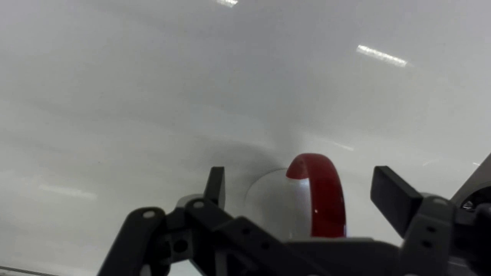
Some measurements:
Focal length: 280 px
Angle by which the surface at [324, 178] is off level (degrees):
84
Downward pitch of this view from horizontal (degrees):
59
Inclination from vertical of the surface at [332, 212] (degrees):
35
